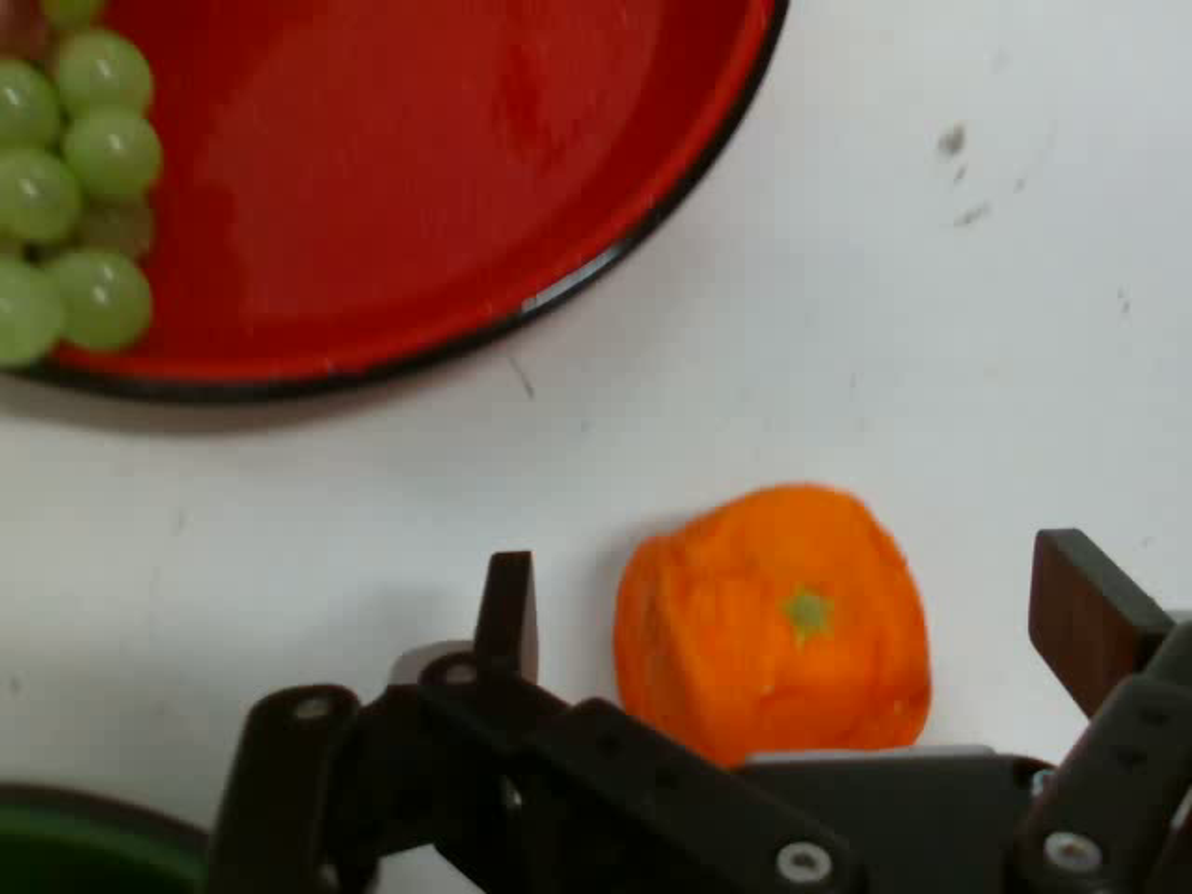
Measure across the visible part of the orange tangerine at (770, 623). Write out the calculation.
Real size ≈ 5.6 cm
Edge pixels: (614, 640), (923, 607)
Size in pixels = sqrt((923 - 614)^2 + (640 - 607)^2) = 311 px
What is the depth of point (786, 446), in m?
0.23
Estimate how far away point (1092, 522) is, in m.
0.23
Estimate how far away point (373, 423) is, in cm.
23.2
